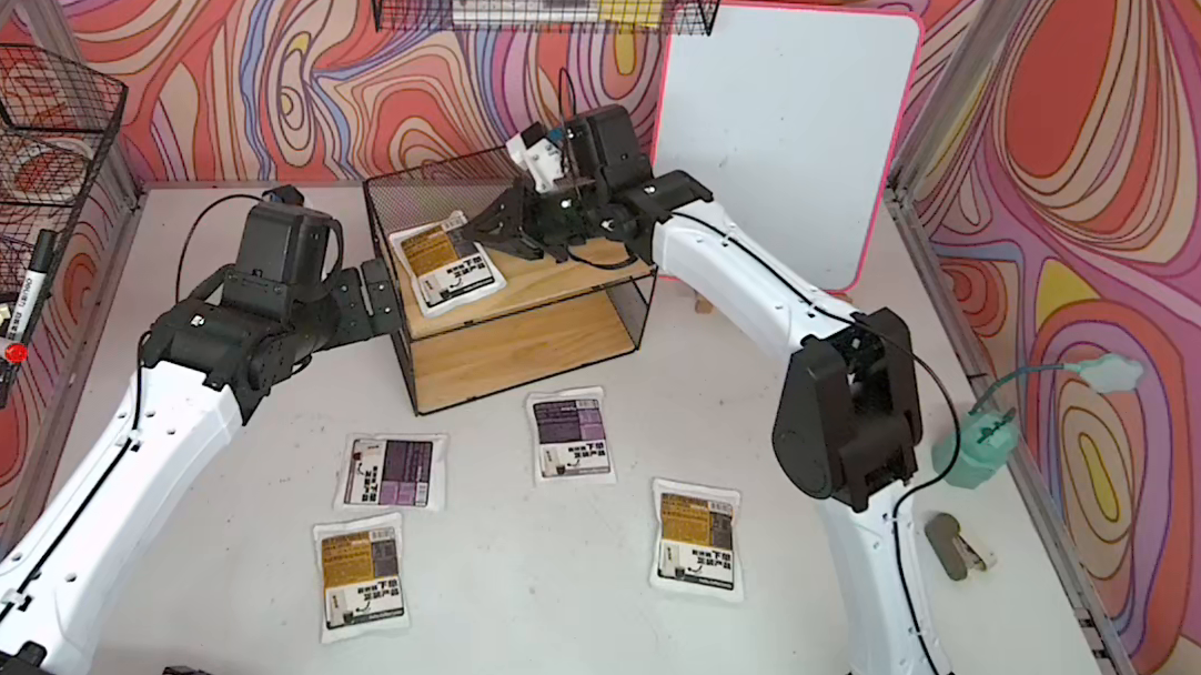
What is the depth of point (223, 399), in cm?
50.7
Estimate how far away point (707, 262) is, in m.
0.665
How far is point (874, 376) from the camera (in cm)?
62.0
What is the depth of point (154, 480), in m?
0.463
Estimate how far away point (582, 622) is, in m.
0.835
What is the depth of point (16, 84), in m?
0.978
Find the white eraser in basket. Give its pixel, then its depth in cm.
(533, 2), 82.9 cm
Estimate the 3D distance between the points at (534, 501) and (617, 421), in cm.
14.1
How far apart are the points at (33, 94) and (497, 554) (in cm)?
77.2
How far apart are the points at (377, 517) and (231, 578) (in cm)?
17.3
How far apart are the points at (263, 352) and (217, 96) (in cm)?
71.5
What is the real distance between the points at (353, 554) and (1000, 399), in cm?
83.5
